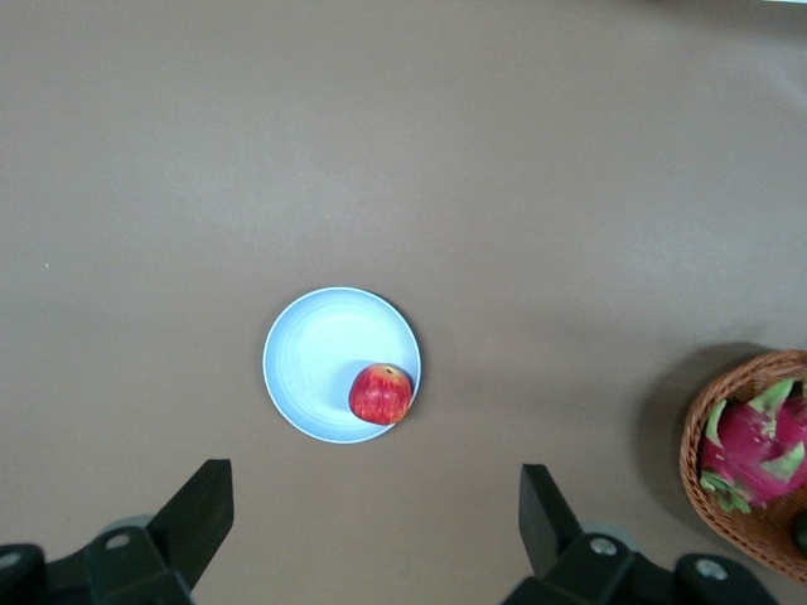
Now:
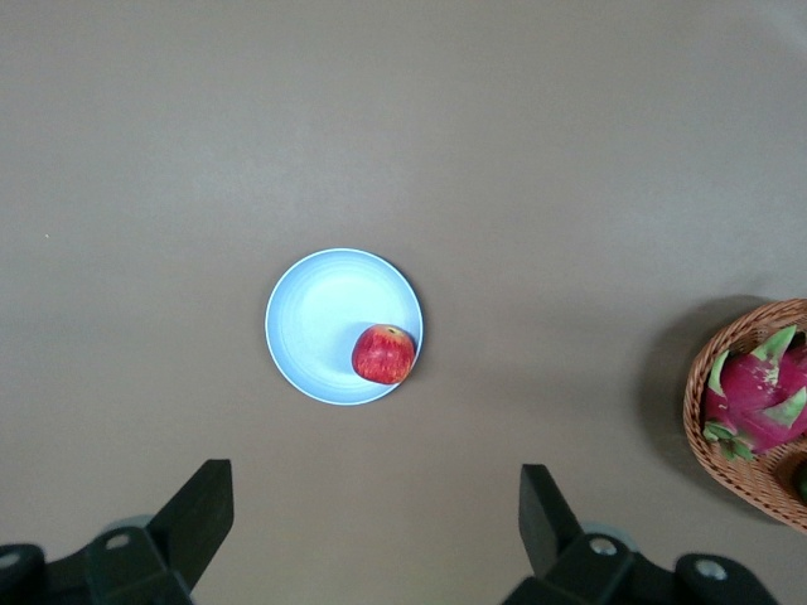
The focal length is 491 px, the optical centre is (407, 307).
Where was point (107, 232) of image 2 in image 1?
[108, 263]
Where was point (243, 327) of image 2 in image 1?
[241, 361]
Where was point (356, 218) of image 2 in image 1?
[356, 256]
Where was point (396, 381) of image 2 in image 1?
[393, 421]
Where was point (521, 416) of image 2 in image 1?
[517, 457]
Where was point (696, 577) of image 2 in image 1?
on the gripper
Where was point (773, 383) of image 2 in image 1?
[770, 436]
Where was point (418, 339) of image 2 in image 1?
[415, 378]
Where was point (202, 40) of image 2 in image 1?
[208, 78]
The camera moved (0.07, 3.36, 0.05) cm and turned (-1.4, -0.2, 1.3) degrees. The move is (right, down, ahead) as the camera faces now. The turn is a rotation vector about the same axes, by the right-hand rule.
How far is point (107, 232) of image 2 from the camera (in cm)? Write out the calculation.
Same point in image 1: (108, 263)
Lens distortion: small
Corrected for the turn = (108, 263) rotated by (1.4, 0.2, -1.3) degrees = (109, 258)
Parallax in y = 258 - 232 = 26 px
Pixels from centre = 258 - 307 = -49 px
Depth = (focal length × move down - pixels from centre × move ahead) / parallax = (491 × 3.36 - (-49) × 0.05) / 26 = (1649.76 - (-2.45)) / 26 = 1652.21 / 26 = 63.5 cm
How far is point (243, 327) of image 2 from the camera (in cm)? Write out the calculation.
Same point in image 1: (241, 361)
Lens distortion: small
Corrected for the turn = (241, 361) rotated by (1.4, 0.2, -1.3) degrees = (244, 353)
Parallax in y = 353 - 327 = 26 px
Pixels from centre = 353 - 307 = 46 px
Depth = (focal length × move down - pixels from centre × move ahead) / parallax = (491 × 3.36 - 46 × 0.05) / 26 = (1649.76 - 2.3) / 26 = 1647.46 / 26 = 63.4 cm
